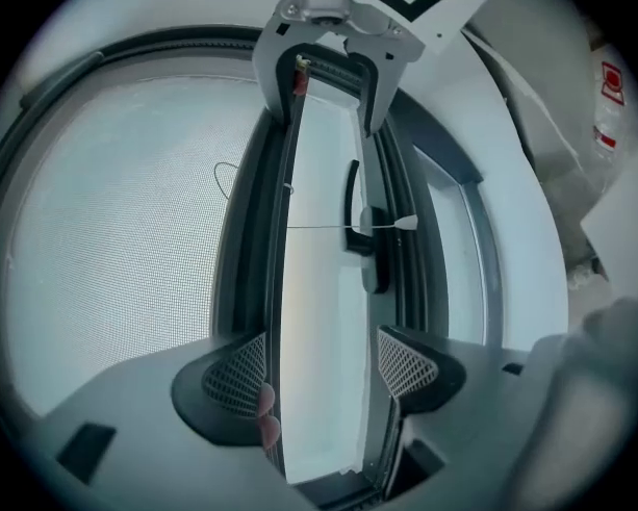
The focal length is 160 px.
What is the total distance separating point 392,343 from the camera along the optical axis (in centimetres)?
7.2

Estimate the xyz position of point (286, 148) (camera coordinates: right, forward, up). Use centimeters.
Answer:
(-2.6, 11.1, 8.6)

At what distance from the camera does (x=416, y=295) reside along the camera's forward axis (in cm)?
16.4

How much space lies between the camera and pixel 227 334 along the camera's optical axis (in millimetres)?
68

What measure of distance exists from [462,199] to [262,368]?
1.018 m

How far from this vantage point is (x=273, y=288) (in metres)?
0.095

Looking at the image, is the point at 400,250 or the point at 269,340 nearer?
the point at 269,340

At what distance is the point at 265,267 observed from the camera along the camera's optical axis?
0.096 metres

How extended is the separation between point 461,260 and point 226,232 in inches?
29.27

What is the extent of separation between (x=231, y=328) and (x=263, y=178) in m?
0.099

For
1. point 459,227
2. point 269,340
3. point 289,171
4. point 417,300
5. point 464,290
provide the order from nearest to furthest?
point 269,340, point 289,171, point 417,300, point 464,290, point 459,227

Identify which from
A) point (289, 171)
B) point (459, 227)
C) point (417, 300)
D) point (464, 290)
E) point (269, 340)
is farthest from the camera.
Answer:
point (459, 227)

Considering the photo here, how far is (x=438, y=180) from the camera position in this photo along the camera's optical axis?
0.559 m

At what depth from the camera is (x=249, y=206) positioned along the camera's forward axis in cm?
9.5

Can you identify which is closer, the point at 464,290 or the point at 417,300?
the point at 417,300

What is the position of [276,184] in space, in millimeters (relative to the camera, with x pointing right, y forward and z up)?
(-31, 106, 51)

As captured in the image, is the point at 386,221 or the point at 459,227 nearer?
the point at 386,221

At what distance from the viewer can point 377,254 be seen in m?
0.183

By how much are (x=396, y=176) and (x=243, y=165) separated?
190 mm

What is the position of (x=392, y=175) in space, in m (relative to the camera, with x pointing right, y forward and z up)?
(0.101, 0.190, 0.111)

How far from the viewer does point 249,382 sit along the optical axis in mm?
62

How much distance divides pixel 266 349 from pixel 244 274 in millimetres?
47

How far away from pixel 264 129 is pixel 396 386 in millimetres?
197
